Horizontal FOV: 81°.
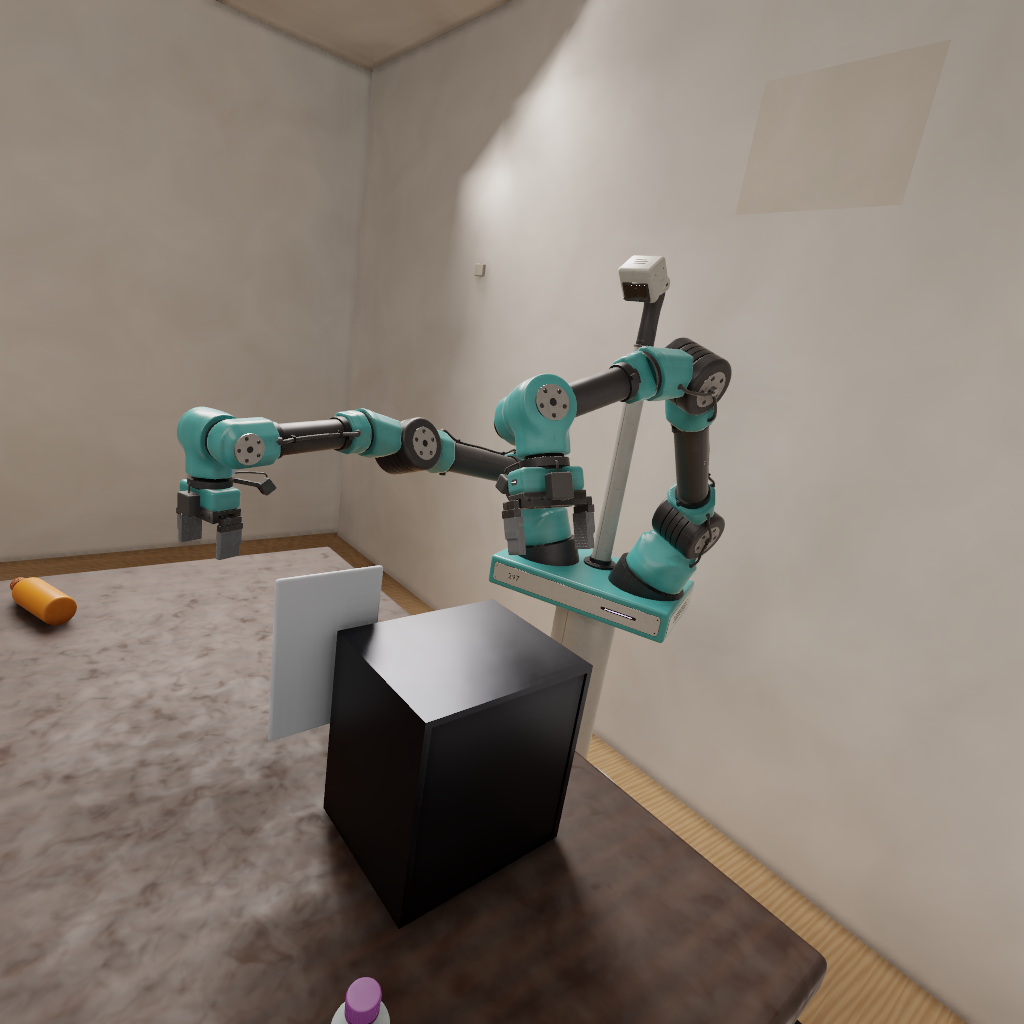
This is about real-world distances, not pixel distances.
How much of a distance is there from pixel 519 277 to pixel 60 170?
80.60 inches

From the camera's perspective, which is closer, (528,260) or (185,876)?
(185,876)

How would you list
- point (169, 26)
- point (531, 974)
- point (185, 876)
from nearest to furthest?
1. point (531, 974)
2. point (185, 876)
3. point (169, 26)

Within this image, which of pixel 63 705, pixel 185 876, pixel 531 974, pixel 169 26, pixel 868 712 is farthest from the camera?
pixel 169 26

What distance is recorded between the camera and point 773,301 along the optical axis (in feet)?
5.37

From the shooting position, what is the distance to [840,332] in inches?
59.59

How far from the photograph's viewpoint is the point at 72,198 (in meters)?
2.61

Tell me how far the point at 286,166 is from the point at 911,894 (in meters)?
3.86

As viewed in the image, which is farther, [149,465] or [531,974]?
[149,465]

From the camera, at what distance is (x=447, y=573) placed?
293.9cm

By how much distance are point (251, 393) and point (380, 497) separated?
91.7cm

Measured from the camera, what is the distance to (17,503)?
281.2 cm

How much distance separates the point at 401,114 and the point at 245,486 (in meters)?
2.16

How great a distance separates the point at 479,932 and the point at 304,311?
336.3 centimetres

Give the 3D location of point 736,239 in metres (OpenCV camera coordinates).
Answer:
(0.645, -0.782, 1.707)

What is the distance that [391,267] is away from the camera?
3.16m

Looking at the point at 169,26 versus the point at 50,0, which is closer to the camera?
the point at 50,0

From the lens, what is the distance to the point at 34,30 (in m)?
2.39

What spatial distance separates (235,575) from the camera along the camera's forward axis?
1.41 metres

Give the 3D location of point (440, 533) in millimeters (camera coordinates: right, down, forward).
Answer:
(-356, 107, 2964)

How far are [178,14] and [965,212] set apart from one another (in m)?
3.23

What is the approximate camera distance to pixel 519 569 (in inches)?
60.25

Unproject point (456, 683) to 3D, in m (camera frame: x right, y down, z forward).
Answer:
(-0.060, 0.186, 0.644)
